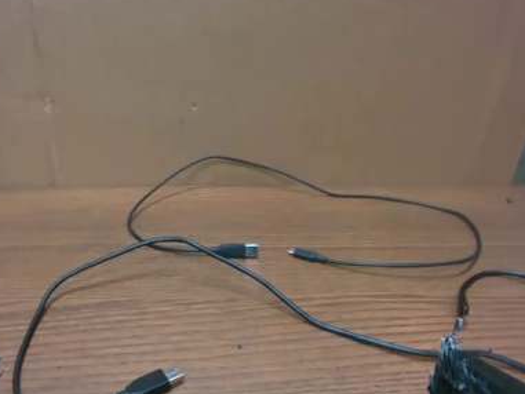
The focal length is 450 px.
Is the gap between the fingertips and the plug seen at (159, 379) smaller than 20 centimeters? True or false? False.
